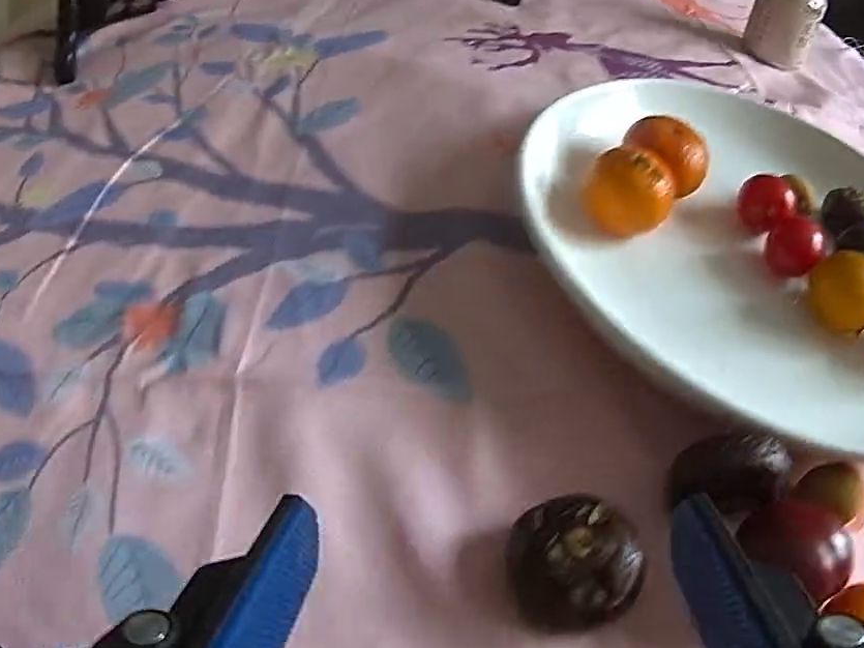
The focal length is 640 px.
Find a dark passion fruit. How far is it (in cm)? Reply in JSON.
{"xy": [575, 562], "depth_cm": 16.4}
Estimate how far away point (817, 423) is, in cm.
22.5
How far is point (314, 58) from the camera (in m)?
0.372
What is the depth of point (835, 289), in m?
0.246
